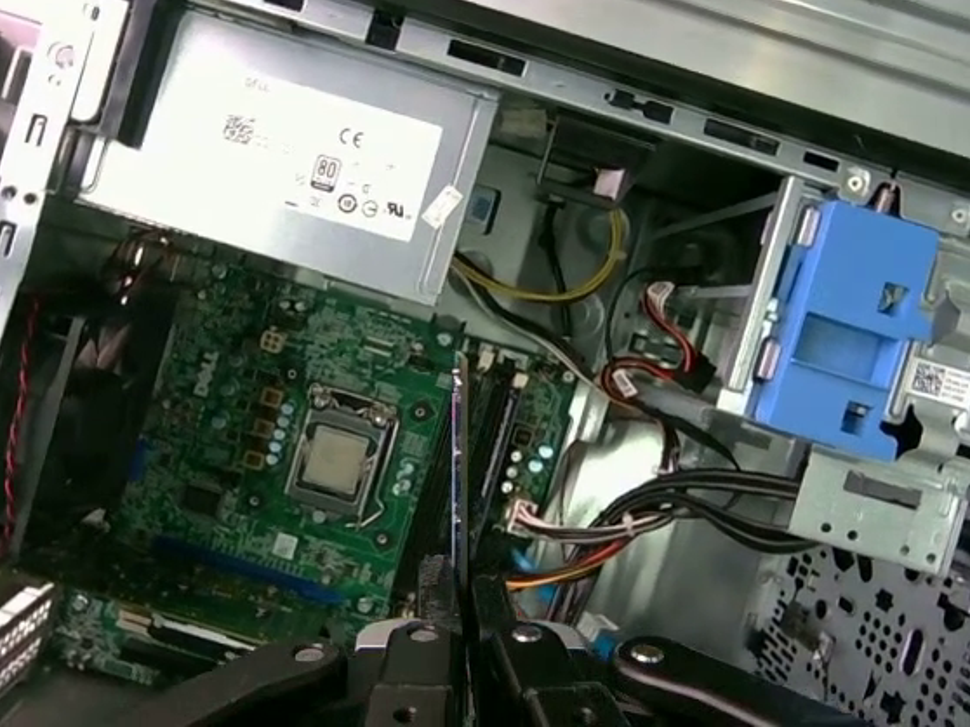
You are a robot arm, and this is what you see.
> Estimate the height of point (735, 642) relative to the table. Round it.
It's 0 cm up.
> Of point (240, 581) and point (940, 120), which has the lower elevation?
It's point (240, 581).
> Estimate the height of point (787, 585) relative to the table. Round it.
It's 2 cm up.
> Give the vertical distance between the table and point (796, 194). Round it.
It's 16 cm up.
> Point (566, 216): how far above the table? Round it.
It's 0 cm up.
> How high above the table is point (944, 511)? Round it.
Its height is 16 cm.
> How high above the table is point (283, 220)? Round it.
Its height is 15 cm.
